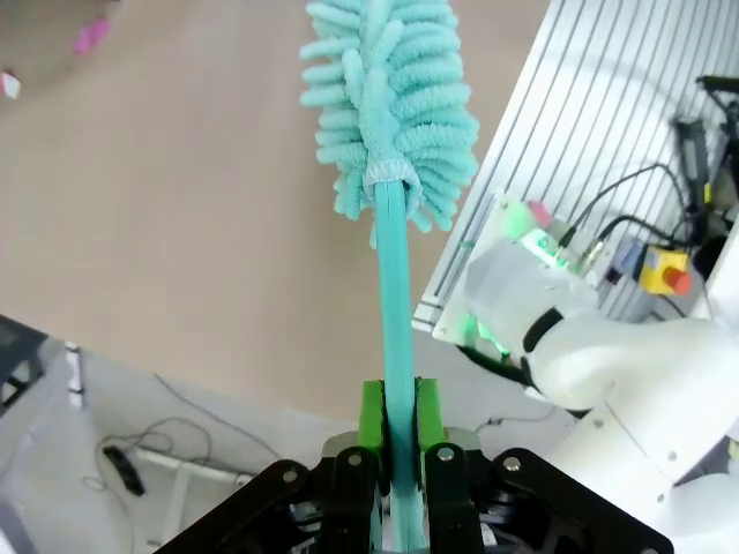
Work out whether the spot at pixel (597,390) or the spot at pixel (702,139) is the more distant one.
spot at pixel (702,139)

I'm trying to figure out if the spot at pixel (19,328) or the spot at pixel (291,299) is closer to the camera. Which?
spot at pixel (291,299)

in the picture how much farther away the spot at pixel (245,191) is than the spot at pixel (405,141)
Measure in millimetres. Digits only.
253

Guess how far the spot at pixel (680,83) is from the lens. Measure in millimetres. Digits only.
506

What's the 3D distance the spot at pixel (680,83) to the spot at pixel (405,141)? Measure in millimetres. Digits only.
694

